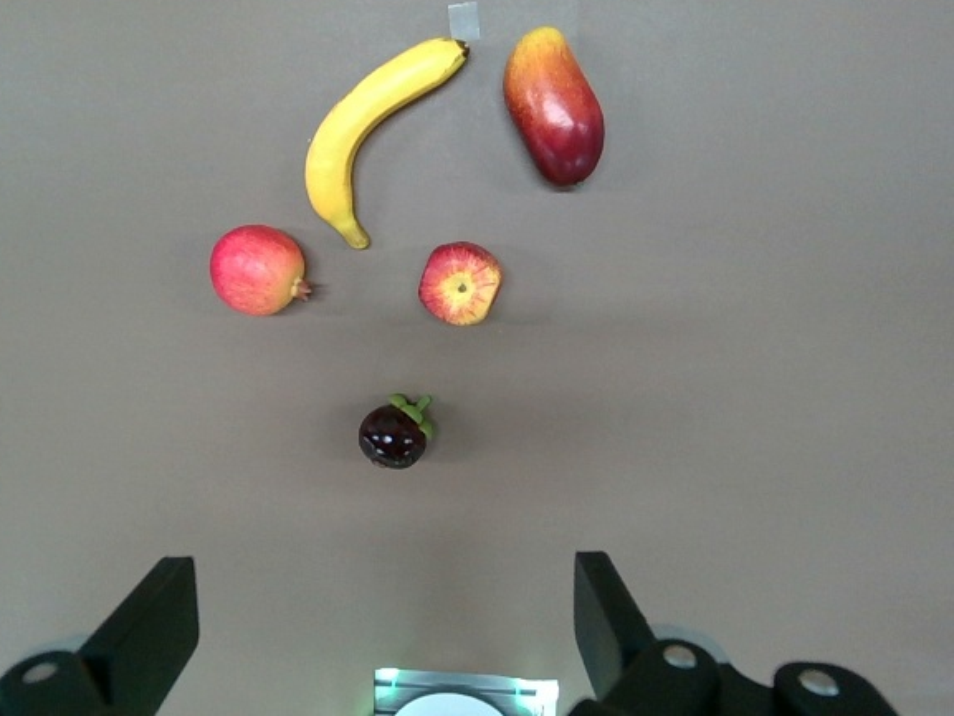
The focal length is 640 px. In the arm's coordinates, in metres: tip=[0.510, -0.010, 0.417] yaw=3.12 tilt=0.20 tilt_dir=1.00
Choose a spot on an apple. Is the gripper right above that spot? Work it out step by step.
Apple: at (460, 283)
Where the gripper would land: (463, 289)
Offset right in the image ≈ -0.002 m
Offset up in the image ≈ 0.005 m
Image right, in the arm's axes = (cos(yaw), sin(yaw)) = (cos(3.12), sin(3.12)) = (-1.000, 0.022)
Image up, in the arm's axes = (-sin(yaw), cos(yaw)) = (-0.022, -1.000)
Move = offset right × image right + offset up × image up = -0.002 × (-1.000, 0.022) + 0.005 × (-0.022, -1.000) = (0.002, -0.005) m
New position = tip + move = (0.510, -0.010) + (0.002, -0.005) = (0.512, -0.015) m
Length of the move = √(0.002² + (-0.005)²) = 0.005 m
Lined up (within 0.02 m)? 0.005 < 0.02, so yes
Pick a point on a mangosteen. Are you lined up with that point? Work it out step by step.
Mangosteen: at (392, 435)
Where the gripper would land: (463, 289)
Offset right in the image ≈ -0.063 m
Offset up in the image ≈ -0.132 m
Image right, in the arm's axes = (cos(yaw), sin(yaw)) = (cos(3.12), sin(3.12)) = (-1.000, 0.022)
Image up, in the arm's axes = (-sin(yaw), cos(yaw)) = (-0.022, -1.000)
Move = offset right × image right + offset up × image up = -0.063 × (-1.000, 0.022) + (-0.132) × (-0.022, -1.000) = (0.066, 0.131) m
New position = tip + move = (0.510, -0.010) + (0.066, 0.131) = (0.576, 0.121) m
Length of the move = √(0.066² + 0.131²) = 0.147 m
Lined up (within 0.02 m)? 0.147 ≥ 0.02, so no
